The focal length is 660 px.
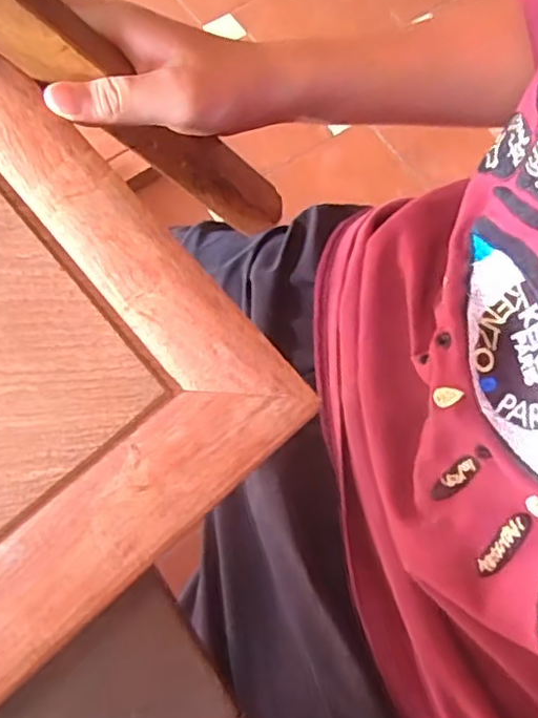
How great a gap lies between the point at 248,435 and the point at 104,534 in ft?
0.19

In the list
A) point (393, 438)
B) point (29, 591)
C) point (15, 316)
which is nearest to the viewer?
point (29, 591)

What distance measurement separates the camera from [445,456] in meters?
0.33

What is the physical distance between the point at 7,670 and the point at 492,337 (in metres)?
0.23

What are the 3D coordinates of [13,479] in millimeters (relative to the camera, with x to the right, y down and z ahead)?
(-89, 41, 232)

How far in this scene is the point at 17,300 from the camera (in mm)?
247

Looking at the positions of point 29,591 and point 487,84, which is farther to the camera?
point 487,84

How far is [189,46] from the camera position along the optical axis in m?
0.28

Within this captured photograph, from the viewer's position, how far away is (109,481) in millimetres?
234

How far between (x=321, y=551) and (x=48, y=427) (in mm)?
204

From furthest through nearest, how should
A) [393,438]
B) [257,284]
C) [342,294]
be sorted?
[257,284] → [342,294] → [393,438]

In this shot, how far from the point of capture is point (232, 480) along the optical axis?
24.1 centimetres

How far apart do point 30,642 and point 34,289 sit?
0.394 feet

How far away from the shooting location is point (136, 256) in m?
0.25

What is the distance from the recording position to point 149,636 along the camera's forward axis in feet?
0.83

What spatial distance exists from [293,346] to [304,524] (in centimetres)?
11.0

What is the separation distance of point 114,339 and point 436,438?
16.2cm

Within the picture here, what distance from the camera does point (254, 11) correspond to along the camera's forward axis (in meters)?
1.30

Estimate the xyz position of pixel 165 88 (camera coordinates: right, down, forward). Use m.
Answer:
(-0.046, -0.120, 0.276)

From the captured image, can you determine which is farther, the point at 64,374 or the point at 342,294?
the point at 342,294

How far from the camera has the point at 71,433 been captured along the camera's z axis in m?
0.24

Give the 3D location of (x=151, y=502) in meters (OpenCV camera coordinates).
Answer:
(-0.041, 0.048, 0.234)

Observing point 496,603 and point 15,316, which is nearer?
point 15,316
